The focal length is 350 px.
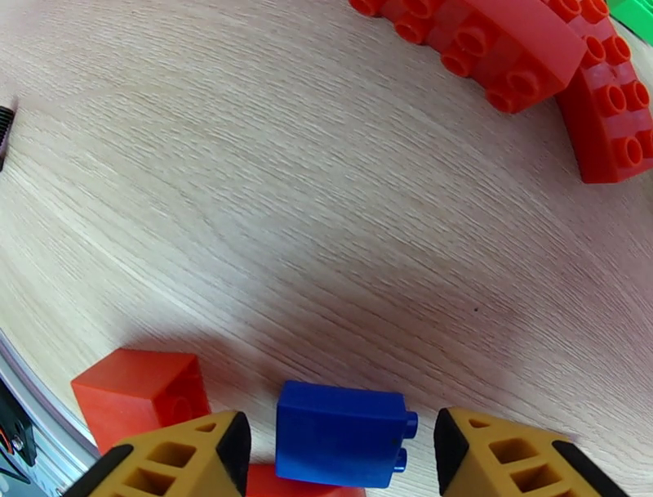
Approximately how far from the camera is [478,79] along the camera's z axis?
0.084 m

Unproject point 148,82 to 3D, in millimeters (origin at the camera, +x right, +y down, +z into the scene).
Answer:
(-64, -60, 92)

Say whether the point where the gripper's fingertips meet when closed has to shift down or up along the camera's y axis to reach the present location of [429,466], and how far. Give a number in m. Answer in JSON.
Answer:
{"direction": "down", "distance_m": 0.030}

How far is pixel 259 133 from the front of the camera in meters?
0.093

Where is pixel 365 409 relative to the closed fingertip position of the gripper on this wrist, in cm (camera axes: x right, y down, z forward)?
(0.6, -0.5, 0.3)

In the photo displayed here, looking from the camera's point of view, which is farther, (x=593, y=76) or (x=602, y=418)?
(x=602, y=418)

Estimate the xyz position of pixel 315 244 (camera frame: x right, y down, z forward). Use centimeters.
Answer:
(-0.6, -0.4, 9.8)

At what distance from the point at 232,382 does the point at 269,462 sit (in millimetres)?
38

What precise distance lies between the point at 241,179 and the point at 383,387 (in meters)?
0.077

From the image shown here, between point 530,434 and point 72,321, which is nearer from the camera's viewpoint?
point 530,434

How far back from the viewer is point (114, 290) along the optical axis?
105mm

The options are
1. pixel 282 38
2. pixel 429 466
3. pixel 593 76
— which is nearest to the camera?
pixel 593 76

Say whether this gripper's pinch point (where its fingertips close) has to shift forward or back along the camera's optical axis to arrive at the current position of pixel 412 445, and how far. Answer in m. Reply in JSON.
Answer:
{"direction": "forward", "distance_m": 0.017}

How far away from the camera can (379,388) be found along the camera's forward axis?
104 mm

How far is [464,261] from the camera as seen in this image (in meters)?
0.096

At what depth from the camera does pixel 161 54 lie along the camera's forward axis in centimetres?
9.0

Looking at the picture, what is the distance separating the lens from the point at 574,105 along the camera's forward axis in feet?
0.249

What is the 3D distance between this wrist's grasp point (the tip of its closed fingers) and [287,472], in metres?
0.028

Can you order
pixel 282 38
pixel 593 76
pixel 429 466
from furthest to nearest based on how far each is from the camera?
pixel 429 466
pixel 282 38
pixel 593 76

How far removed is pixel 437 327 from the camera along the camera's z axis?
0.099 metres

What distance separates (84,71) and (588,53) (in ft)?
0.588

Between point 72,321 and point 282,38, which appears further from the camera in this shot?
point 72,321

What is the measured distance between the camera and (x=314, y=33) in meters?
0.087

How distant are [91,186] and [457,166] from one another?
0.125 meters

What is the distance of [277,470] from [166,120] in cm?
11.9

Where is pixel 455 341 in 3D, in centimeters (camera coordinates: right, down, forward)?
(3.7, 2.6, 10.0)

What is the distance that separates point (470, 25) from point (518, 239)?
6.3cm
